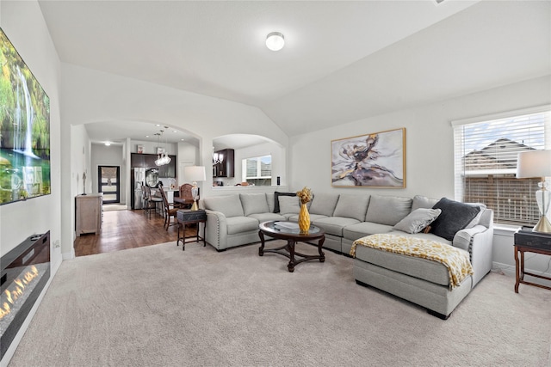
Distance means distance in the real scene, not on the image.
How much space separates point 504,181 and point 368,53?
2.40 m

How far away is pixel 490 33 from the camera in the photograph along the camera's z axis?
2438mm

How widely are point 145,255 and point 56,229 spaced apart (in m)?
1.14

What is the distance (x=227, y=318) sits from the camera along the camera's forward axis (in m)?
1.96

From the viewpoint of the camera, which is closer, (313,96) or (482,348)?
(482,348)

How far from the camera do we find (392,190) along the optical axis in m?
4.11

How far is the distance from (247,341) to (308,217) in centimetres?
183

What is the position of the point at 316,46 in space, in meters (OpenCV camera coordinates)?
(0.51, -1.69, 2.91)

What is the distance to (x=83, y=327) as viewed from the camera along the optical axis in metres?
1.82

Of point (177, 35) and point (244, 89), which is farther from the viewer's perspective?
point (244, 89)

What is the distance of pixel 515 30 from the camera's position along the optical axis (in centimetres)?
235

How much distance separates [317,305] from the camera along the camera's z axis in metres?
2.15

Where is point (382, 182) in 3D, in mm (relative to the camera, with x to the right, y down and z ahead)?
(1907, -15, 4188)

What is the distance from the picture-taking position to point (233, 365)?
1.46 m

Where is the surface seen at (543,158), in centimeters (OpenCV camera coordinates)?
(267, -25, 235)

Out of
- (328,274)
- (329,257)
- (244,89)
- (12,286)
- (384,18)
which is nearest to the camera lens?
(12,286)

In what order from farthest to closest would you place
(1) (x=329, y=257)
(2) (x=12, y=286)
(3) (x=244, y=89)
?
1. (3) (x=244, y=89)
2. (1) (x=329, y=257)
3. (2) (x=12, y=286)

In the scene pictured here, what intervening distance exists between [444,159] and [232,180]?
7.00 meters

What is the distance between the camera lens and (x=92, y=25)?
8.45ft

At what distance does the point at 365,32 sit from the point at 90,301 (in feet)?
12.9

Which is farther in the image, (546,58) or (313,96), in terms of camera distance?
(313,96)

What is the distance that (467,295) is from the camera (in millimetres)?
2354

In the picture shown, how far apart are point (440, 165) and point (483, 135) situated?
62cm
